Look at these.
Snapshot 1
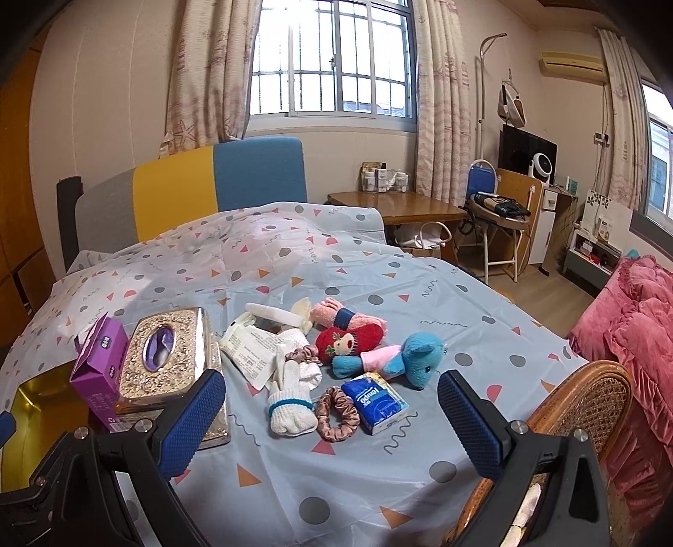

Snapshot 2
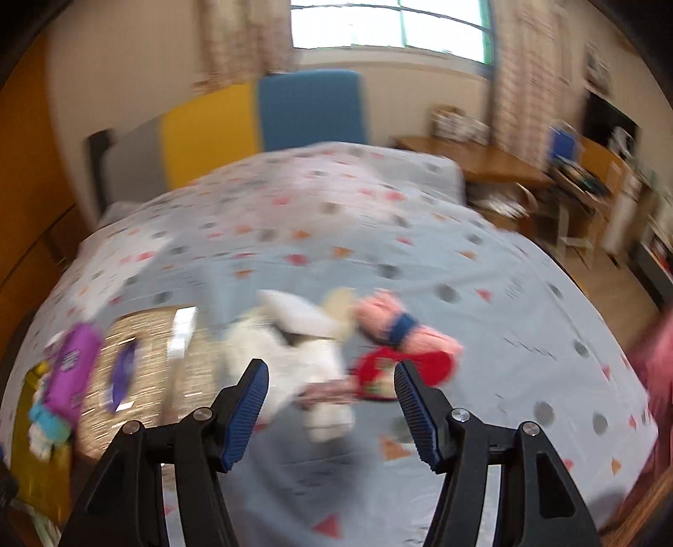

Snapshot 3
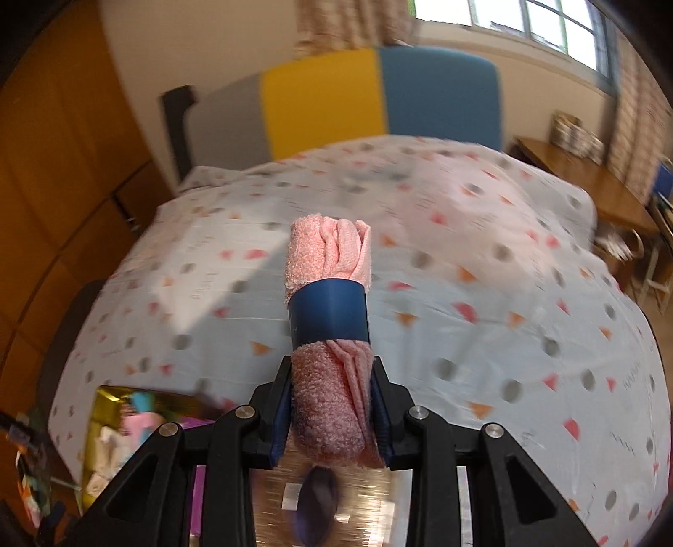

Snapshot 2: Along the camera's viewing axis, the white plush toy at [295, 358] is 0.251m out.
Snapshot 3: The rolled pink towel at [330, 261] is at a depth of 0.113m.
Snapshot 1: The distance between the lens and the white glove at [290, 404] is 0.274m.
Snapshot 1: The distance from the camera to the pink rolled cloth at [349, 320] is 0.407m.
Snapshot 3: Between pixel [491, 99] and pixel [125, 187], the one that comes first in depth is pixel [491, 99].
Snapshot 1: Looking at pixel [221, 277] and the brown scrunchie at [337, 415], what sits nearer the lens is the brown scrunchie at [337, 415].
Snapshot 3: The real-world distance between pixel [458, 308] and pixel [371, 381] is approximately 0.302m.
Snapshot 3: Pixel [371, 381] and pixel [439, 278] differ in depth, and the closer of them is pixel [371, 381].
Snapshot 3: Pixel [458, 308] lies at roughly 0.341m from the camera.
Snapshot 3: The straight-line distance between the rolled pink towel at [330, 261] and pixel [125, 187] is 1.420m.
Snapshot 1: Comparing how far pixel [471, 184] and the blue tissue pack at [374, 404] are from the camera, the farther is pixel [471, 184].
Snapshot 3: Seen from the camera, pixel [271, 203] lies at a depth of 0.574m.
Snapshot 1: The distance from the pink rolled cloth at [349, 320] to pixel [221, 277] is 0.393m.
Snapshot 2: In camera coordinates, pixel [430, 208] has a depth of 0.513m.
